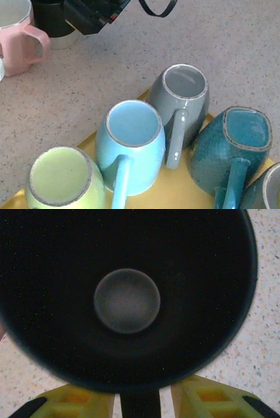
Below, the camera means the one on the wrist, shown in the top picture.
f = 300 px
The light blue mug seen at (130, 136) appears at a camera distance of 296 mm.
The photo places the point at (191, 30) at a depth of 540 mm.
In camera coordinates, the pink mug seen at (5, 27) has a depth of 356 mm.
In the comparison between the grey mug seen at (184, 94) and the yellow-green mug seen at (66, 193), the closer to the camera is the yellow-green mug.
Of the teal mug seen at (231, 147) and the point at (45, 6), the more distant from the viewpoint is the point at (45, 6).
